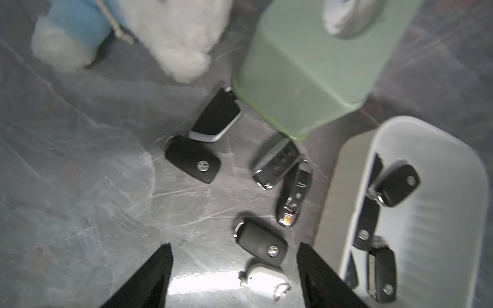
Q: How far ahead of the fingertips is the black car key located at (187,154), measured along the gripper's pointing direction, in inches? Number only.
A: 4.6
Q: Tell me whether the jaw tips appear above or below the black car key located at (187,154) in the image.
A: below
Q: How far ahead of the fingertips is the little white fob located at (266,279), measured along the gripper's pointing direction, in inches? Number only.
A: 2.3
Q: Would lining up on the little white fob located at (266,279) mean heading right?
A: yes
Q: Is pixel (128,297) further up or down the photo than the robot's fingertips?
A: down
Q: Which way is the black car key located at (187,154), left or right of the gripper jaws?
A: left
